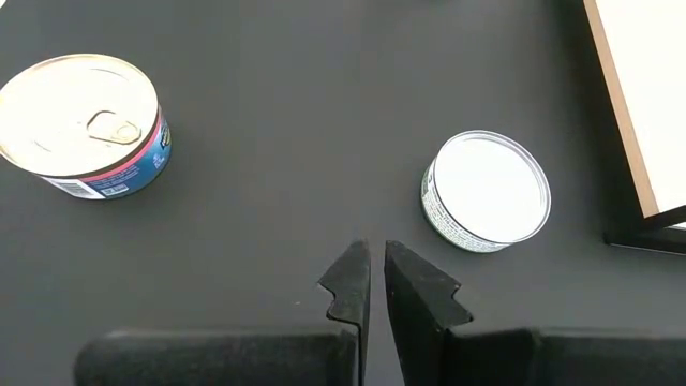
will need to grip the white-lidded tin at pixel 488,191, how wide is it
Answer in a sentence. The real-world width of the white-lidded tin at pixel 488,191 is close to 3.3 inches.
Could you tell me how far apart the pull-tab tin at pixel 81,123 and the white-lidded tin at pixel 488,191 really are? Answer in a sentence. The segment joining the pull-tab tin at pixel 81,123 and the white-lidded tin at pixel 488,191 has a length of 10.1 inches.
